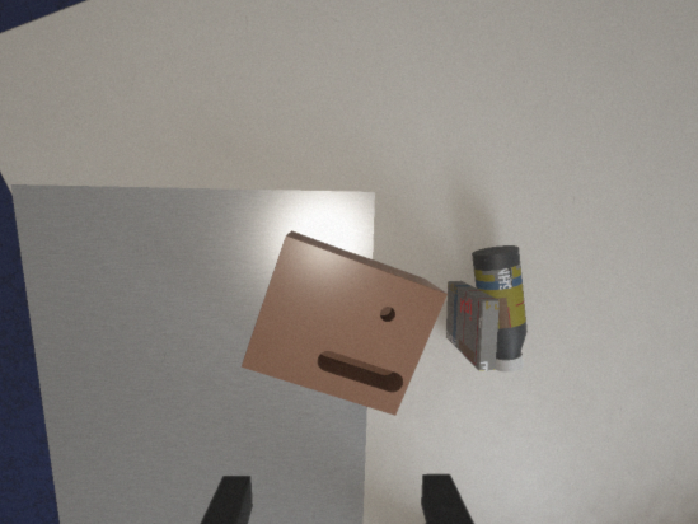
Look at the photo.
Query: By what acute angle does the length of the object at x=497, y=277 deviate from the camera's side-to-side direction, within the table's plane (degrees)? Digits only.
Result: 79
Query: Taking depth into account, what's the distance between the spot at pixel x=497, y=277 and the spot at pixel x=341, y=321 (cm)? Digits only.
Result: 16
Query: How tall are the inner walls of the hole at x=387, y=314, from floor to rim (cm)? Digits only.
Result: 2
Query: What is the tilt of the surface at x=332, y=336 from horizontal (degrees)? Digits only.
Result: 0
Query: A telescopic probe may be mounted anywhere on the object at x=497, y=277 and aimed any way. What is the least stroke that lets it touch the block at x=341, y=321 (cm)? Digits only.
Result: 5
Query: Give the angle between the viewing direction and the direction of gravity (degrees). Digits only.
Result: 9
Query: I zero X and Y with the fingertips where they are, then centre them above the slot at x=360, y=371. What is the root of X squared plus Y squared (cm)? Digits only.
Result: 5
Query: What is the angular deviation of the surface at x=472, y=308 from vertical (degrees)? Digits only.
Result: 0
